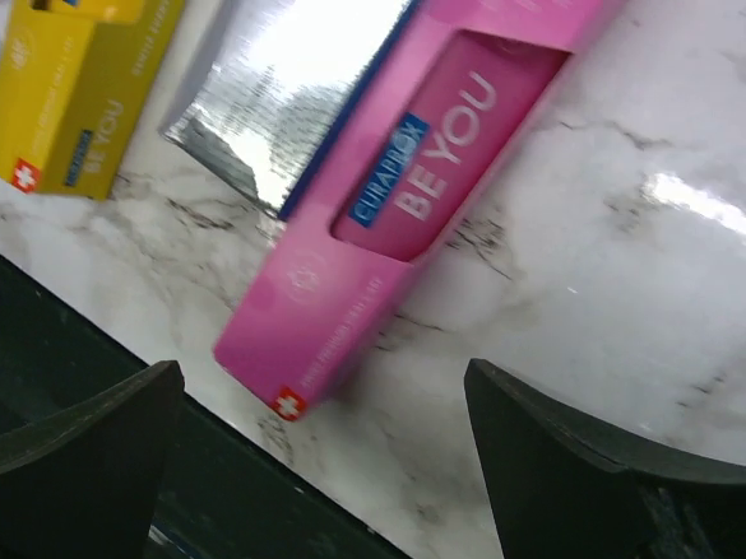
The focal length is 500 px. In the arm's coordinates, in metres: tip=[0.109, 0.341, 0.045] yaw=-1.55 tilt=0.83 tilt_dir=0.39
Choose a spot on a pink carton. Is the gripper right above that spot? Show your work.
Pink carton: pixel (415, 204)
Spot straight below the gripper: (321, 374)
Gap right in the image ≈ 0.027 m
Gap up in the image ≈ 0.049 m
Image right, in the arm's axes = (cos(yaw), sin(yaw)) = (cos(-1.55), sin(-1.55)) = (0.021, -1.000)
Image up, in the arm's axes = (-sin(yaw), cos(yaw)) = (1.000, 0.021)
Move = gap right × image right + gap up × image up = 0.027 × (0.021, -1.000) + 0.049 × (1.000, 0.021) = (0.050, -0.026) m
Goal = tip + move = (0.109, 0.341) + (0.050, -0.026) = (0.159, 0.315) m
Length of the move = √(0.050² + (-0.026)²) = 0.056 m
Lined up (within 0.02 m)? 0.056 ≥ 0.02, so no
